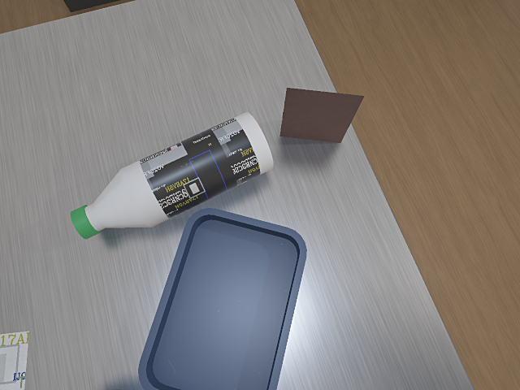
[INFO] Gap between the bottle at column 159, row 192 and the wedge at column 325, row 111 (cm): 3.1
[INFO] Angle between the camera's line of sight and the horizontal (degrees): 72
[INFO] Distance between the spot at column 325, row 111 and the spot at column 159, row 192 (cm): 17.3
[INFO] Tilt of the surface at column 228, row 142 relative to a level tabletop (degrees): 4
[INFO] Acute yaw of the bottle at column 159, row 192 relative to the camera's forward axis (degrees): 60
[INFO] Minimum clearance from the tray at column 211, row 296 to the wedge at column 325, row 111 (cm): 10.5
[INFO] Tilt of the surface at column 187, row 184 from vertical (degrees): 52
